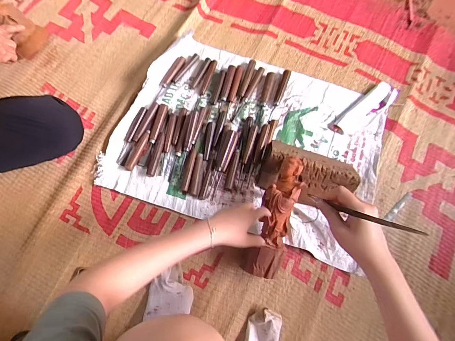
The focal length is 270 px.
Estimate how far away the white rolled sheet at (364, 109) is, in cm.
72.7
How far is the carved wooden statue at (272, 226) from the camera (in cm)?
58.8
